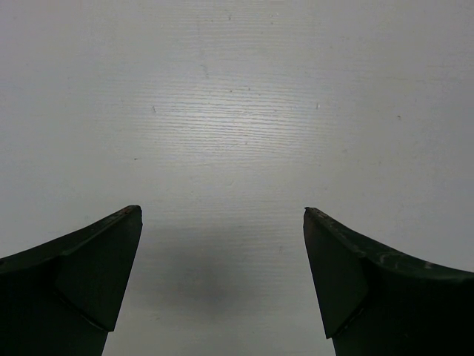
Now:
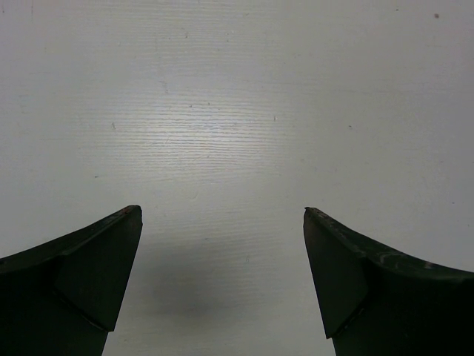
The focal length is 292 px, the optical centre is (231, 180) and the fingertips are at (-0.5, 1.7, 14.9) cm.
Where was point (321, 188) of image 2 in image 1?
[362, 182]
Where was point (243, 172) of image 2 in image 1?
[281, 161]
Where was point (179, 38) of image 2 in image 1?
[222, 21]
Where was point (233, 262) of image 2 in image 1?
[266, 252]
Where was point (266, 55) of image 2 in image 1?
[312, 38]
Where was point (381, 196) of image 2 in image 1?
[428, 192]
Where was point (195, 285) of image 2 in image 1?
[227, 272]
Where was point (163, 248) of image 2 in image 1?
[196, 233]
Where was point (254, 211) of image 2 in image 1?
[290, 201]
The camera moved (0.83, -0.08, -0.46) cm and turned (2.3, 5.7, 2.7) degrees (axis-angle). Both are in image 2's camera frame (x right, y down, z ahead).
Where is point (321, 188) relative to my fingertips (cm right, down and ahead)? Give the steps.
Match in image 1: (362, 182)
Lens distortion: small
With the camera's turn undone = (362, 182) rotated by (-2.3, -5.7, -2.7) degrees = (329, 188)
Parallax in x = 329 − 321 = 8 px, too small to triangulate
Depth ≈ 32.0 cm
Right of the camera = (x − centre x) × depth / focal length = (321 − 231) × 32.0 / 292 = 9.9 cm
Down from the camera = (y − centre y) × depth / focal length = (188 − 180) × 32.0 / 292 = 0.9 cm
Offset = (right, down, depth) − fingertips = (9.9, 0.9, 32.0) − (-0.5, 1.7, 14.9) = (10.4, -0.8, 17.1) cm
Between the fingers? no
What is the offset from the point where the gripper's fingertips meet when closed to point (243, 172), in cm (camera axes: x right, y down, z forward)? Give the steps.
Match in image 1: (281, 161)
Lens distortion: small
With the camera's turn undone = (281, 161) rotated by (-2.3, -5.7, -2.7) degrees = (251, 171)
Parallax in x = 251 − 243 = 8 px, too small to triangulate
Depth ≈ 30.6 cm
Right of the camera = (x − centre x) × depth / focal length = (243 − 231) × 30.6 / 292 = 1.3 cm
Down from the camera = (y − centre y) × depth / focal length = (172 − 180) × 30.6 / 292 = -0.8 cm
Offset = (right, down, depth) − fingertips = (1.3, -0.8, 30.6) − (-0.5, 1.7, 14.9) = (1.8, -2.5, 15.7) cm
Between the fingers? no
